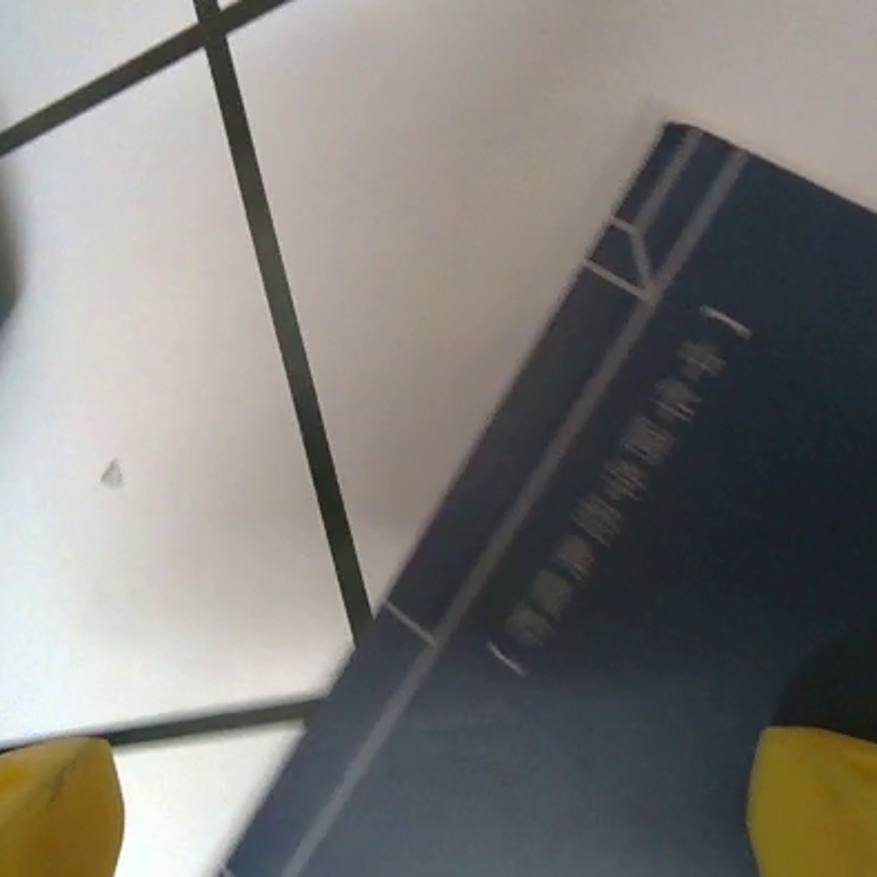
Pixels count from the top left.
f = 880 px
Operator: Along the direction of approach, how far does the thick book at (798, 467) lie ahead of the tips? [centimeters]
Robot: 1.4
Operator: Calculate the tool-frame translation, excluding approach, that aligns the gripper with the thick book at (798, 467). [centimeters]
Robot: right by 3.8, up by 3.0
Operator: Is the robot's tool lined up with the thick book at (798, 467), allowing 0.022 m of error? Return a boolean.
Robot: False
